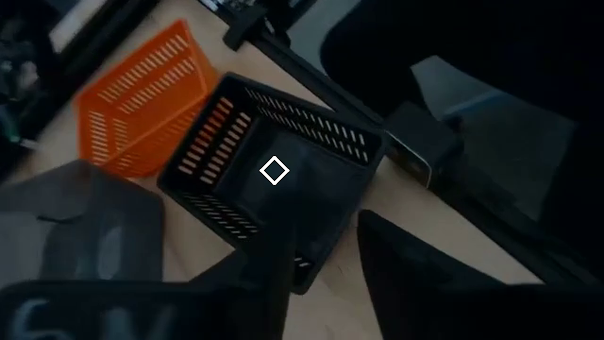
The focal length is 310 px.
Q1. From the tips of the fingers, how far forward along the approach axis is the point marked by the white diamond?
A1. 164 millimetres

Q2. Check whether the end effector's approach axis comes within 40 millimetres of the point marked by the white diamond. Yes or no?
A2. No

